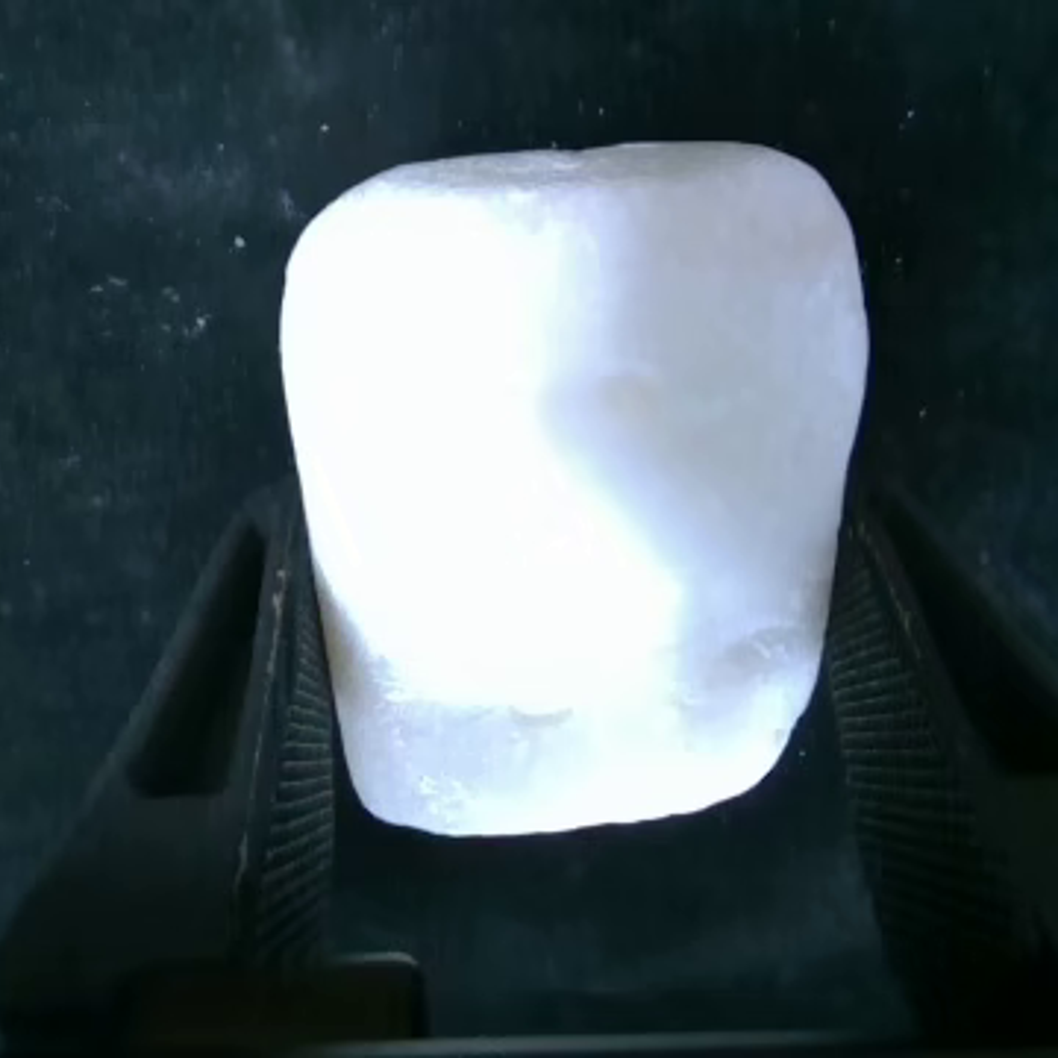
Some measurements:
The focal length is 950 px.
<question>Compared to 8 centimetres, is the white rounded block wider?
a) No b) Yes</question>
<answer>a</answer>
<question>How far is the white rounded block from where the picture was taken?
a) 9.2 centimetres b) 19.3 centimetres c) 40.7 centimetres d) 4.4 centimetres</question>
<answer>a</answer>
